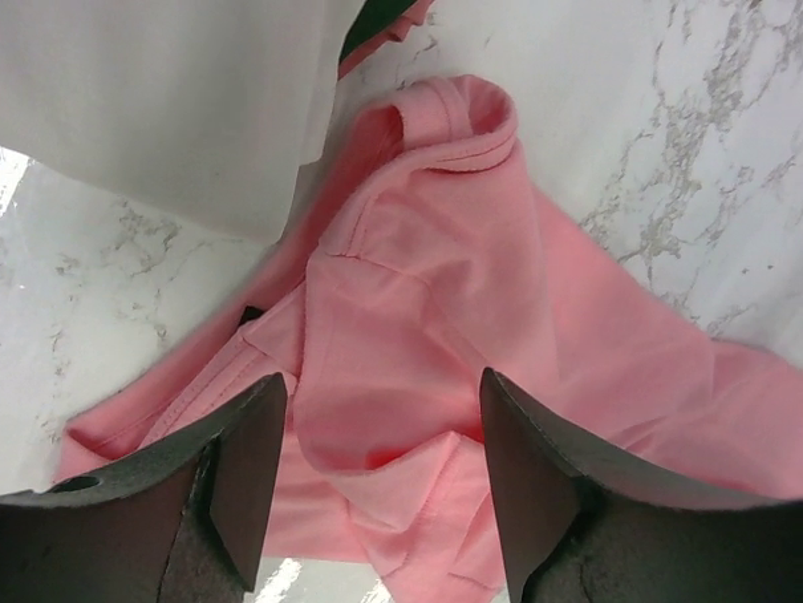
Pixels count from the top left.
Q1. Along the approach direction, how far must the gripper still advance to reach the pink cloth at (429, 268)?
A1. Something like 5cm.

Q2. is the pink cloth at (429, 268) on the gripper's right side
True or false?
A2. true

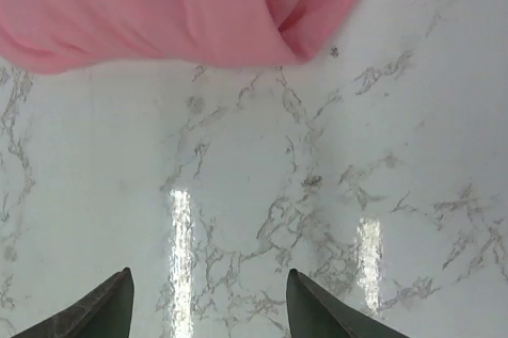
Q3. Along the approach direction, how far must the gripper still advance to reach the pink cloth at (52, 19)?
A3. Something like 21cm.

Q4. is the pink cloth at (52, 19) on the gripper's right side
True or false?
A4. false

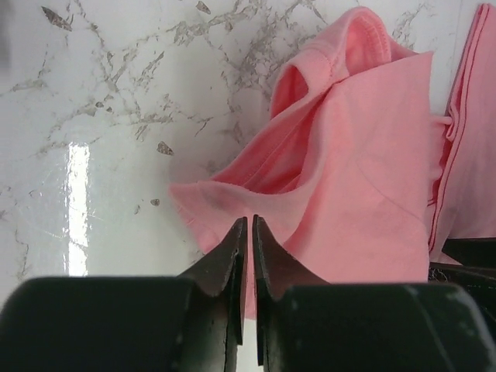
Q5. Along the approach direction, how far must the gripper still advance to reach the pink cloth at (339, 172)?
A5. Something like 4cm.

Q6. is the pink cloth at (339, 172) on the gripper's right side
True or false?
A6. true

